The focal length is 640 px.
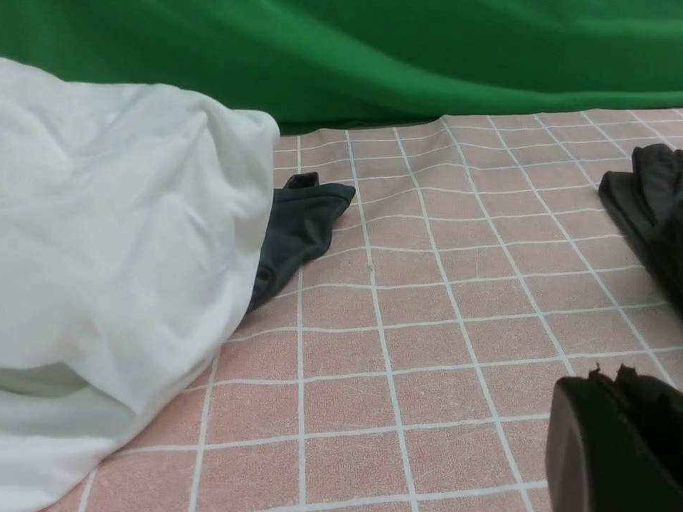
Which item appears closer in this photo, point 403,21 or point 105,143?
point 105,143

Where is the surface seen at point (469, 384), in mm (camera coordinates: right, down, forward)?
(68, 68, 335)

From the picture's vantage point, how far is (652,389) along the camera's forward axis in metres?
0.107

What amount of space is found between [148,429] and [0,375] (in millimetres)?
72

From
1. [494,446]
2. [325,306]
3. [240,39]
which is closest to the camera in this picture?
[494,446]

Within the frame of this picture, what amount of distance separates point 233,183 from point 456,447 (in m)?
0.173

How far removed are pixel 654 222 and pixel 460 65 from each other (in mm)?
262

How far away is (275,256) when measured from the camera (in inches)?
16.65

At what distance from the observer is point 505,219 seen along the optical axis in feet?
1.566

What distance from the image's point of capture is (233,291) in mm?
347

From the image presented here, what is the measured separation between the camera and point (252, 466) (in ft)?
0.982

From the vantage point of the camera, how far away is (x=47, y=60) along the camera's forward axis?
0.607m

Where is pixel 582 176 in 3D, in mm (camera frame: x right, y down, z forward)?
(200, -66, 529)

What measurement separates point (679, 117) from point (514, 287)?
352 millimetres

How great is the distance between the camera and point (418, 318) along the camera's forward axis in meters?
0.384

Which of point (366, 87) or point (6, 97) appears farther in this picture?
point (366, 87)

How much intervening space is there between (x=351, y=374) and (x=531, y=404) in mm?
95

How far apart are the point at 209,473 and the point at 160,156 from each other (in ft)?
0.494

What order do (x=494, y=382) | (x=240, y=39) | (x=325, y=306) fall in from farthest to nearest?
(x=240, y=39) → (x=325, y=306) → (x=494, y=382)

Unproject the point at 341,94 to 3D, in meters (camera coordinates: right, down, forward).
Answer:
(0.000, -0.157, 0.629)

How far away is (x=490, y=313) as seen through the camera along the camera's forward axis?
1.259 ft

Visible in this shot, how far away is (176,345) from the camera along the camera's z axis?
308 mm
